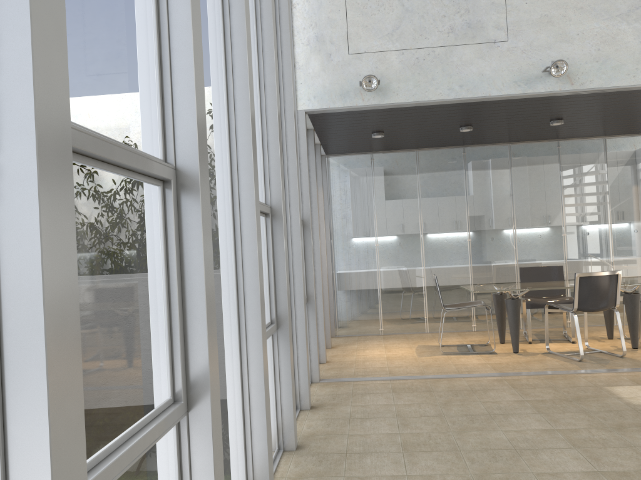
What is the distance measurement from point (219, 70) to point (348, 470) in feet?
7.70

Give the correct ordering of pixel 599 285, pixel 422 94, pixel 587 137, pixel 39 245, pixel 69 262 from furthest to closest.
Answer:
pixel 587 137, pixel 599 285, pixel 422 94, pixel 69 262, pixel 39 245

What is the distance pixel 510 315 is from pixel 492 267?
1.78 metres

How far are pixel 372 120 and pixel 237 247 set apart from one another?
377 cm

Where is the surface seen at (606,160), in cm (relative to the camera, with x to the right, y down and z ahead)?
(409, -114, 793)

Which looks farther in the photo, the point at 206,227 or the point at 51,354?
the point at 206,227

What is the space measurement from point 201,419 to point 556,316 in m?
7.18

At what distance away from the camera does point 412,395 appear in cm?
479

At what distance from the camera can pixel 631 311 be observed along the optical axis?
6216 mm

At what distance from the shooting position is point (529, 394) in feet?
15.3

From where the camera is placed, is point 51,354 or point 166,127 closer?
point 51,354

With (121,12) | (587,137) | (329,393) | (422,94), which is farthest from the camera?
(587,137)

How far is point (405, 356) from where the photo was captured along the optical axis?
6.50m

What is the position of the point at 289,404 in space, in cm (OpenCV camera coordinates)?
(-20, 108, 364)

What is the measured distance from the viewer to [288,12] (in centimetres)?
460

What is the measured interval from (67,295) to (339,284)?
23.9ft

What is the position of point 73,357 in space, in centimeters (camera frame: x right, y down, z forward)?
(-45, 21, 100)

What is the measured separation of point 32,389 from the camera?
3.02ft

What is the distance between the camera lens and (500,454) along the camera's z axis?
3.39 metres

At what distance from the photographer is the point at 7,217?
928 mm

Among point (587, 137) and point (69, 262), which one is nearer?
point (69, 262)

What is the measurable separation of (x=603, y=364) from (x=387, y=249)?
3350mm

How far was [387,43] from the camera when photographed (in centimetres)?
544
